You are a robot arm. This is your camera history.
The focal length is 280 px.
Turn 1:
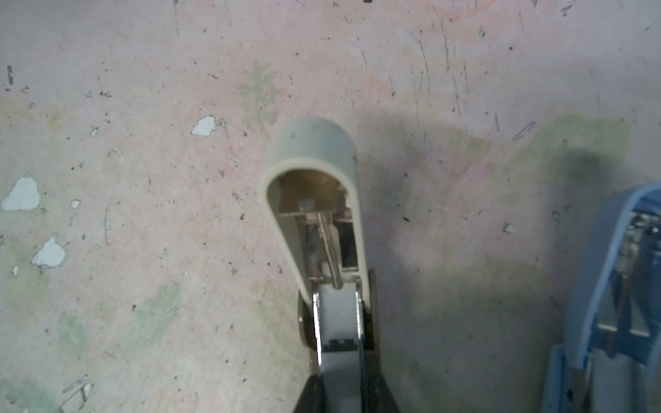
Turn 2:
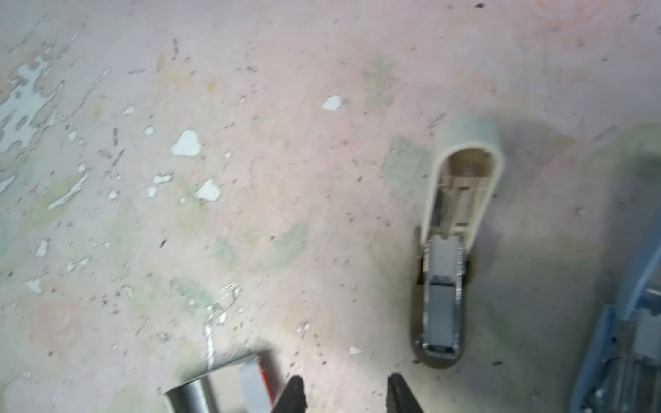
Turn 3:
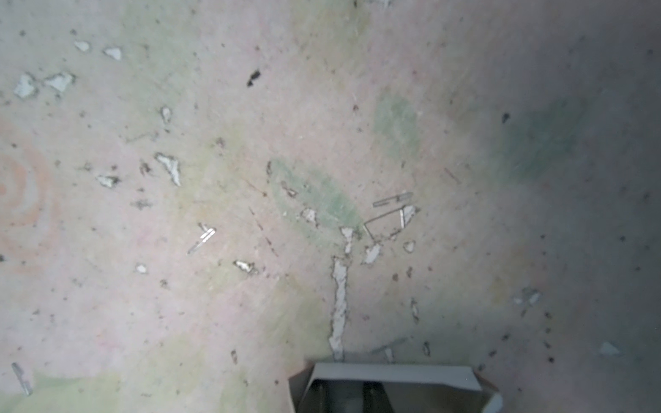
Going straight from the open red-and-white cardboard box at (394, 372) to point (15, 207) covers 134 mm.
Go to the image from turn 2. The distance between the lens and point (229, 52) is 203 mm.
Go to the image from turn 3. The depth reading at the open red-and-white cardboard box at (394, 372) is 87 mm.
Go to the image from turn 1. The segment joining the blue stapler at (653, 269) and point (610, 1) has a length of 118 mm.
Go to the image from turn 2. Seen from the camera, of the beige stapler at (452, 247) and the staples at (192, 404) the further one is the staples.
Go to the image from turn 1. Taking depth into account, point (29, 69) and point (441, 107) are 221 mm apart.
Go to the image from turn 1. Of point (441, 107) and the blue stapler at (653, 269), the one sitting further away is point (441, 107).
